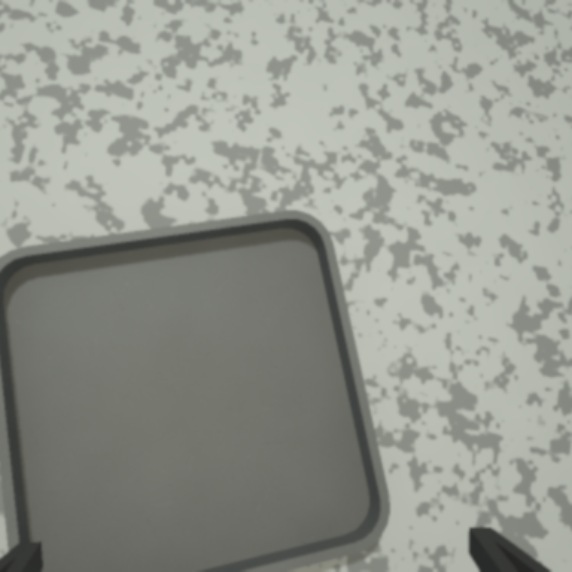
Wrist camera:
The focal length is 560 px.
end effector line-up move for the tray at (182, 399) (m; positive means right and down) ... [-0.021, -0.012]
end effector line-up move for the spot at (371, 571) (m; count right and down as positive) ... [+0.034, +0.038]
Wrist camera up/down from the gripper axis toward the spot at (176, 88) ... up
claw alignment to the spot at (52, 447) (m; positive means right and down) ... [-0.056, -0.002]
